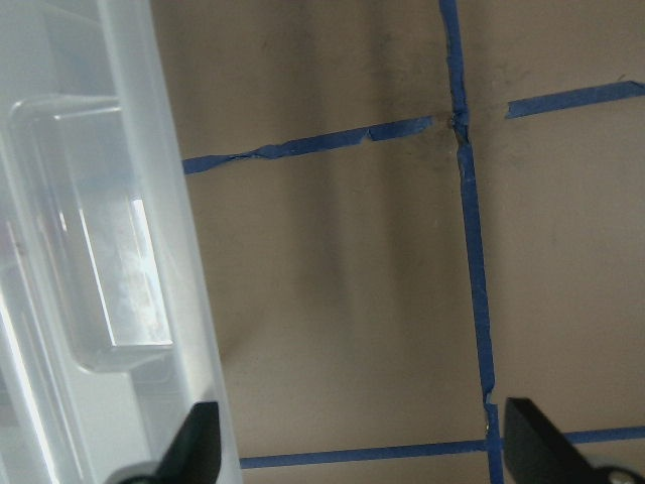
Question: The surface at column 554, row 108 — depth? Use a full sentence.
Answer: The camera sees the surface at column 554, row 108 at a depth of 28.7 centimeters.

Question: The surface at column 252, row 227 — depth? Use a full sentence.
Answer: The camera sees the surface at column 252, row 227 at a depth of 32.8 centimeters.

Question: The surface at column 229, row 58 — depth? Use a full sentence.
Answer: The camera sees the surface at column 229, row 58 at a depth of 30.2 centimeters.

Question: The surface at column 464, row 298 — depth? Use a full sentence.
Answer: The camera sees the surface at column 464, row 298 at a depth of 32.4 centimeters.

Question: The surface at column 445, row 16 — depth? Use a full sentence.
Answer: The camera sees the surface at column 445, row 16 at a depth of 28.1 centimeters.

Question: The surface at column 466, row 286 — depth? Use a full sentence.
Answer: The camera sees the surface at column 466, row 286 at a depth of 32.2 centimeters.

